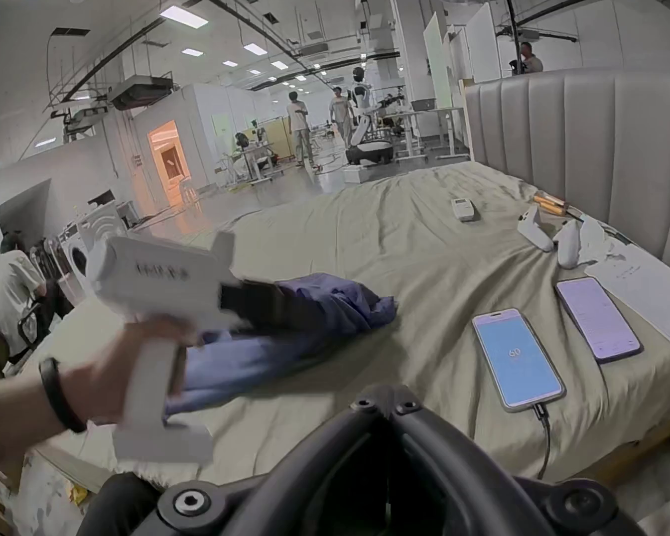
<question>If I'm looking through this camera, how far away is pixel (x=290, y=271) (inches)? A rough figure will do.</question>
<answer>Approx. 25 in</answer>
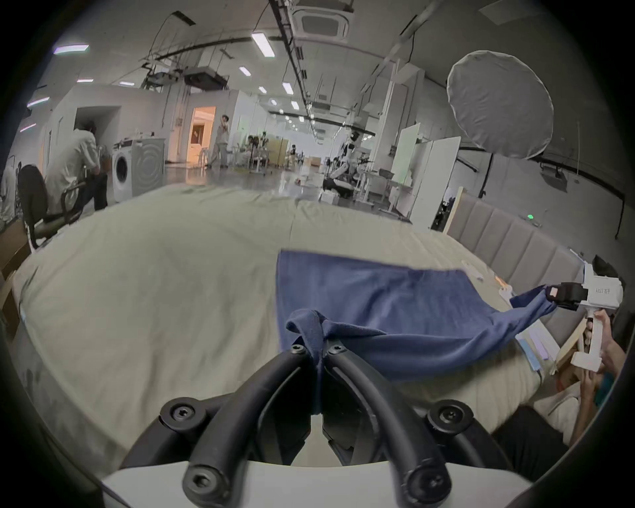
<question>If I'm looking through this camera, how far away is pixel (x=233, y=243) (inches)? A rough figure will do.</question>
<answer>Approx. 18 in</answer>
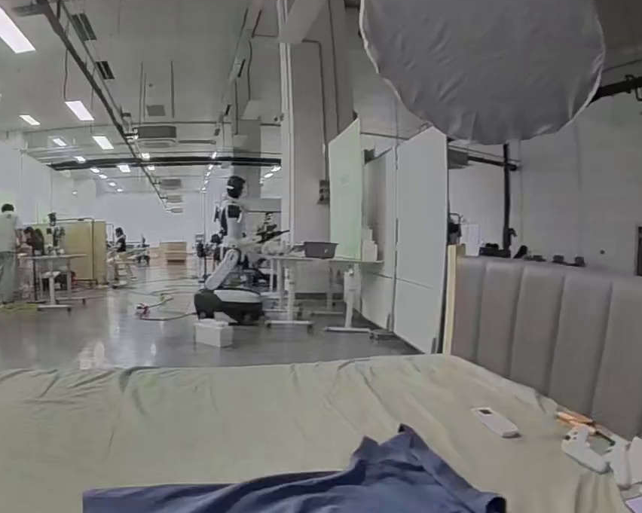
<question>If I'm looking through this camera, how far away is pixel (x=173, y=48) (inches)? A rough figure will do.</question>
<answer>Approx. 302 in</answer>
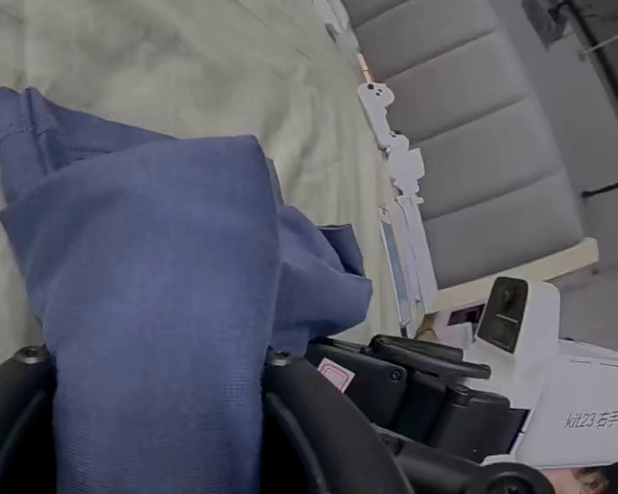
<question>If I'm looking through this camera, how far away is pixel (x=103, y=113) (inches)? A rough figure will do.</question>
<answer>Approx. 5 in</answer>
